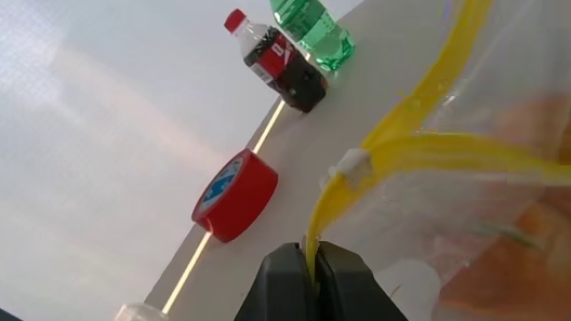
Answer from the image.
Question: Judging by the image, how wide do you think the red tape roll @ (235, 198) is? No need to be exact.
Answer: 10cm

